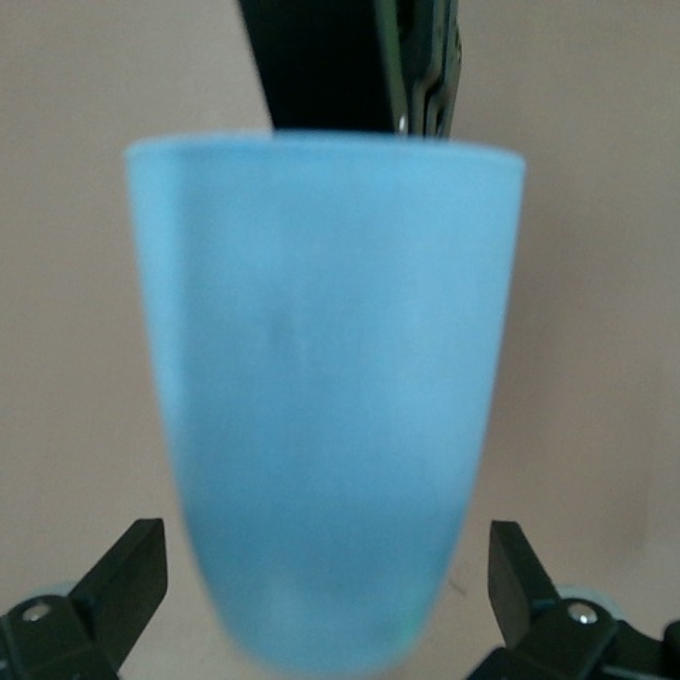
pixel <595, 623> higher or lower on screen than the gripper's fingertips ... lower
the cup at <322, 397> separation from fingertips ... 66 millimetres
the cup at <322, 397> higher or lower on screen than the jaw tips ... higher
